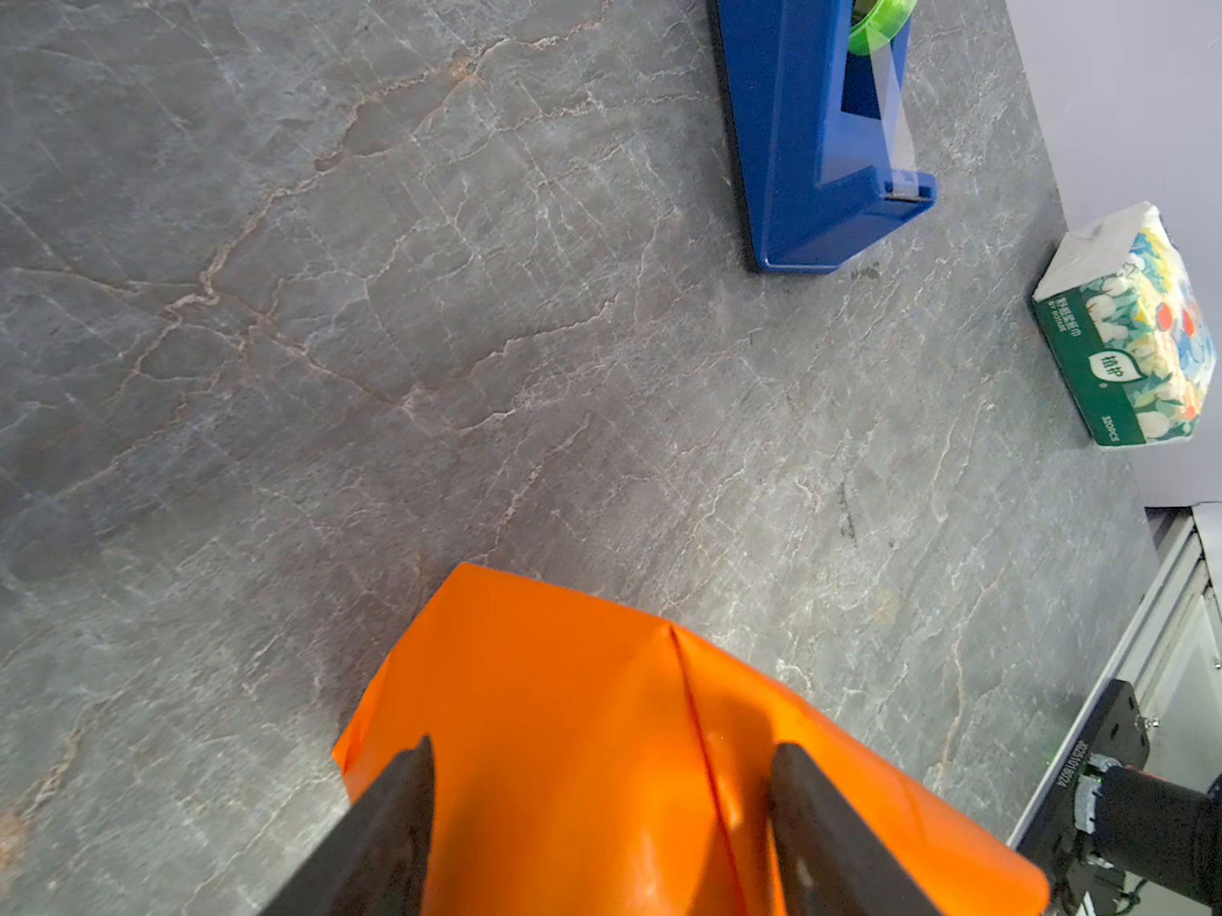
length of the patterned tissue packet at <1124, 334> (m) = 0.160
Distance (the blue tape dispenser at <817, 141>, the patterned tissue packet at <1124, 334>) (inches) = 12.3
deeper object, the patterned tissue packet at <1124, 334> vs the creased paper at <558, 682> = patterned tissue packet
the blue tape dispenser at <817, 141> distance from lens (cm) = 23.5
